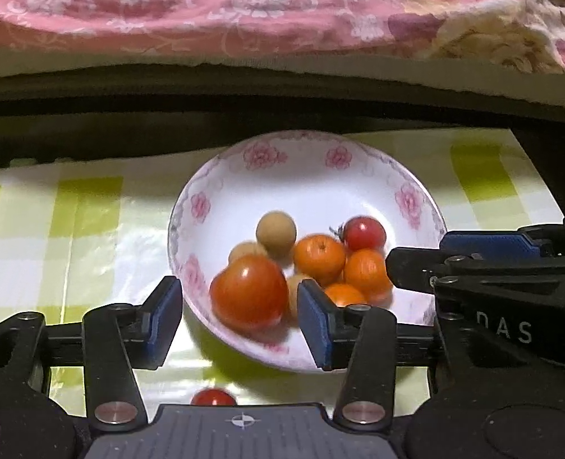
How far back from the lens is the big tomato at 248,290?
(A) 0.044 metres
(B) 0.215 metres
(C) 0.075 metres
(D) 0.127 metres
B
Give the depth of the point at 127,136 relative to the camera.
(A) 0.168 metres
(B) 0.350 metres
B
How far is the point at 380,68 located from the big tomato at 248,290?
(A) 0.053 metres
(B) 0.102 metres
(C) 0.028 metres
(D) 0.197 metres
D
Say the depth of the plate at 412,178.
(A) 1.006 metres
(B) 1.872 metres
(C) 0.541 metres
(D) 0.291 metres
D
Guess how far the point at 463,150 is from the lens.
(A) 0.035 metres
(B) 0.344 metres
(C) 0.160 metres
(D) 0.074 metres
B
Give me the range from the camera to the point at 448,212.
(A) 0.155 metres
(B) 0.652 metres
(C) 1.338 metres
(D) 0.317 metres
D
